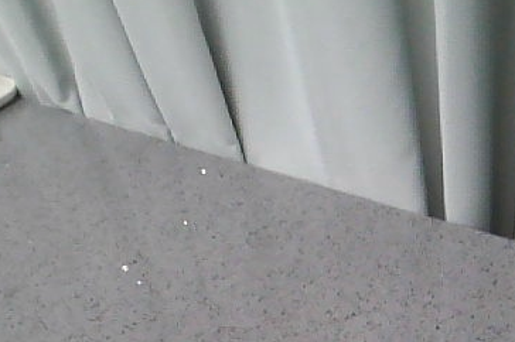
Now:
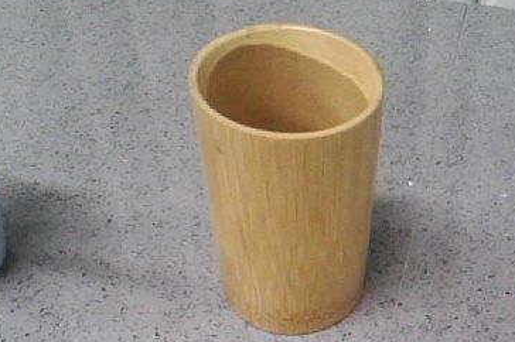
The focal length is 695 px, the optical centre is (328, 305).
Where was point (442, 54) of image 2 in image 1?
out of view
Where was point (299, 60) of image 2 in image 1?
out of view
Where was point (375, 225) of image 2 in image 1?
out of view
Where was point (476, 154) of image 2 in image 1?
out of view
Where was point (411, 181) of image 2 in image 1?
out of view
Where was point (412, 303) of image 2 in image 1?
out of view
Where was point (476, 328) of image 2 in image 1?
out of view
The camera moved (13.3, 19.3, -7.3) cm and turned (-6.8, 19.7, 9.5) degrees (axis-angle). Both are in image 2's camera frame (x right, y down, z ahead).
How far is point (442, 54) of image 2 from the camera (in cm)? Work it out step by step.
Same point in image 1: out of view, so can't triangulate
Depth by eye ≈ 53.7 cm
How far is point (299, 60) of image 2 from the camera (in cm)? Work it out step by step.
Same point in image 1: out of view, so can't triangulate
Depth by eye ≈ 32.0 cm
